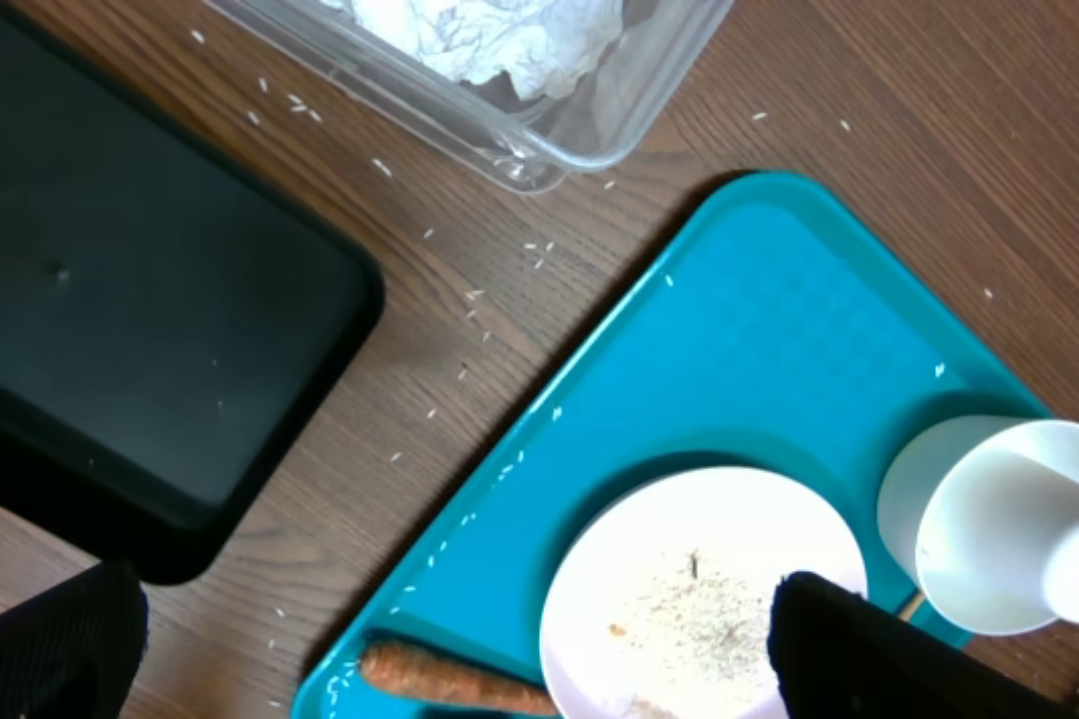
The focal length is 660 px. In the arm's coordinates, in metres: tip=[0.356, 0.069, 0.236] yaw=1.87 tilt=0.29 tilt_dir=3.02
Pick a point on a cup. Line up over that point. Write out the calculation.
Cup: at (991, 507)
Spot straight below the gripper: (401, 337)
Gap right in the picture ≈ 0.285 m
Gap up in the picture ≈ -0.075 m
Picture right, in the arm's axes = (cos(yaw), sin(yaw)) = (cos(1.87), sin(1.87)) = (-0.295, 0.956)
Picture up, in the arm's axes = (-sin(yaw), cos(yaw)) = (-0.956, -0.295)
Move = gap right · picture right + gap up · picture up = 0.285 · (-0.295, 0.956) + (-0.075) · (-0.956, -0.295) = (-0.012, 0.295) m
Target = tip + move = (0.356, 0.069) + (-0.012, 0.295) = (0.344, 0.364) m
Length of the move = √((-0.012)² + 0.295²) = 0.295 m
Lined up to begin with (within 0.02 m)? 0.295 ≥ 0.02, so no
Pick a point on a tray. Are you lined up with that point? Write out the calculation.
Tray: at (778, 354)
Spot straight below the gripper: (401, 337)
Gap right in the picture ≈ 0.201 m
Gap up in the picture ≈ -0.009 m
Picture right, in the arm's axes = (cos(yaw), sin(yaw)) = (cos(1.87), sin(1.87)) = (-0.295, 0.956)
Picture up, in the arm's axes = (-sin(yaw), cos(yaw)) = (-0.956, -0.295)
Move = gap right · picture right + gap up · picture up = 0.201 · (-0.295, 0.956) + (-0.009) · (-0.956, -0.295) = (-0.051, 0.195) m
Target = tip + move = (0.356, 0.069) + (-0.051, 0.195) = (0.305, 0.264) m
Length of the move = √((-0.051)² + 0.195²) = 0.202 m
Lined up (within 0.02 m)? 0.202 ≥ 0.02, so no
